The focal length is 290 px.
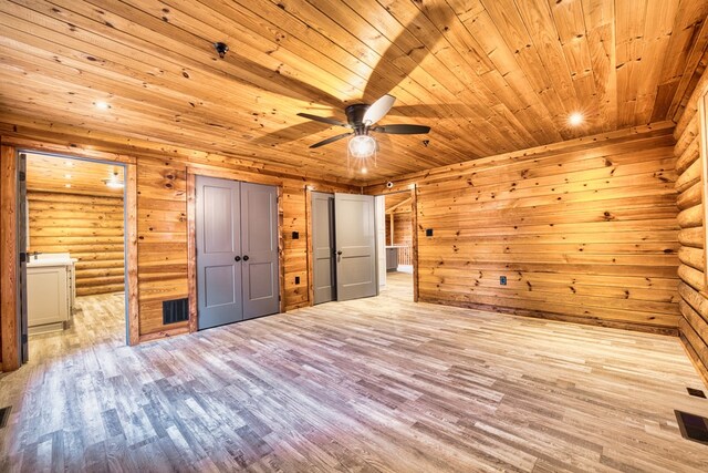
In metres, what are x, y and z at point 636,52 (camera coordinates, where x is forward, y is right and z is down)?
(2.12, 2.04, -1.32)

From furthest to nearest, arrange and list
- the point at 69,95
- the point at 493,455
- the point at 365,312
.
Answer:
the point at 365,312
the point at 69,95
the point at 493,455

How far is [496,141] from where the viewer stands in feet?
13.0

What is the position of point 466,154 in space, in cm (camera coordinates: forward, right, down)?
(457, 174, -127)

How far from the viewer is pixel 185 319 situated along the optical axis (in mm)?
4039

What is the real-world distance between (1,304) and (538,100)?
5.63m

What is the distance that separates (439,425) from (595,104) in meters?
3.33

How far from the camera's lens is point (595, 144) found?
3869mm

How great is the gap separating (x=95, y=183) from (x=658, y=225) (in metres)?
9.49

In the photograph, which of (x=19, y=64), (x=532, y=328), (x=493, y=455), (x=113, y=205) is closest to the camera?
(x=493, y=455)

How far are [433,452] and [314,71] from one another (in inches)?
105

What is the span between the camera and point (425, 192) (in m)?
5.56

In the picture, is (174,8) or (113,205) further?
(113,205)

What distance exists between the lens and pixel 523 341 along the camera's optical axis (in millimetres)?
3363

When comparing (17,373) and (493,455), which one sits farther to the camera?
(17,373)

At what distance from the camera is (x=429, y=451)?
1675 mm

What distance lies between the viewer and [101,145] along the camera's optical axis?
345cm

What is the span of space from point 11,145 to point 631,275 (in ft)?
23.1

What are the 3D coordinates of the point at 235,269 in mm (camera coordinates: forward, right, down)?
(4523, -1826, 510)

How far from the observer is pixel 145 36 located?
184 cm

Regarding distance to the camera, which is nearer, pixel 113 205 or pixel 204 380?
pixel 204 380

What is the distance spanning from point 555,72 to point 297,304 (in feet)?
15.4

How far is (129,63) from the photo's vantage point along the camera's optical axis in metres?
2.11
